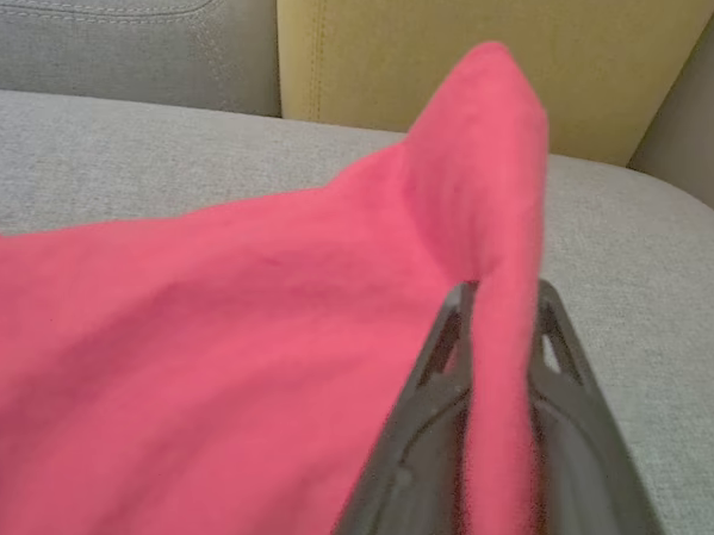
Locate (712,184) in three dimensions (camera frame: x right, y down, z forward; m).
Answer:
(0.272, -0.065, 0.408)

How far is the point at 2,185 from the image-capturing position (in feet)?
0.873

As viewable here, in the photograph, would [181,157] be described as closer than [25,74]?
Yes

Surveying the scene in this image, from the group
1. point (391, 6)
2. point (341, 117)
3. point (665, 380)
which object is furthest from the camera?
point (341, 117)

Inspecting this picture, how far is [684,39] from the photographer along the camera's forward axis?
382 mm

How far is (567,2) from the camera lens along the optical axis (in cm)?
36.0

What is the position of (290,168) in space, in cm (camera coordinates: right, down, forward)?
(-3.1, -4.9, 30.4)

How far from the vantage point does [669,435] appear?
218mm

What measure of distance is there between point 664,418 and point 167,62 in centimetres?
40.8

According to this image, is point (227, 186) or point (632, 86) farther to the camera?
point (632, 86)

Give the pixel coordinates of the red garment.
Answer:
[88, 348]

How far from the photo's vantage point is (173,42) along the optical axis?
1.498 ft

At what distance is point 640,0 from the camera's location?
0.358 metres

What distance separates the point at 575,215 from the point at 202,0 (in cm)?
33.1

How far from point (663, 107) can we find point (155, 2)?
1.318ft

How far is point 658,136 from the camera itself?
46.4 centimetres

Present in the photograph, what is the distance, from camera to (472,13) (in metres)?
0.370

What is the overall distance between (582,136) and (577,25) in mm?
99
